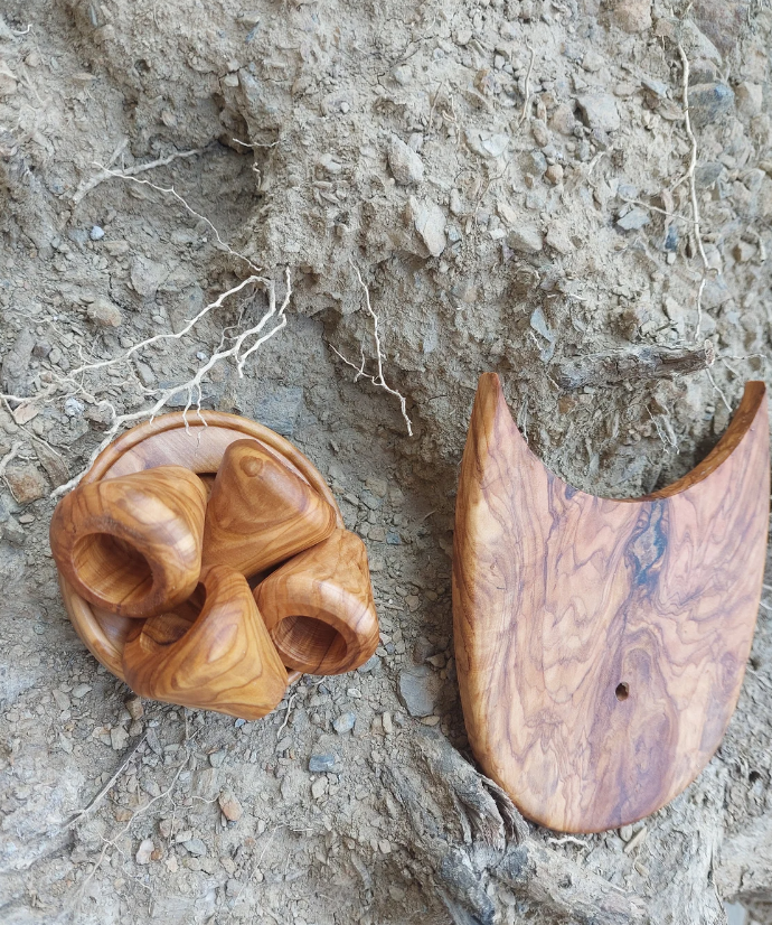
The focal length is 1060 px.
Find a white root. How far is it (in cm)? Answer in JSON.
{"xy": [379, 357], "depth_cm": 48.7}
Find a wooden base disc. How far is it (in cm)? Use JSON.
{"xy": [194, 456], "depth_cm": 44.5}
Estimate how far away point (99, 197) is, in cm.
48.5
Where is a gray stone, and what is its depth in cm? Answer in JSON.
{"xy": [430, 224], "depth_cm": 47.2}
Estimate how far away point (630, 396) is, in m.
0.507
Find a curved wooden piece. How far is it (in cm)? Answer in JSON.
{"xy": [604, 619], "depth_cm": 48.0}
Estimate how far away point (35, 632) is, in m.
0.459
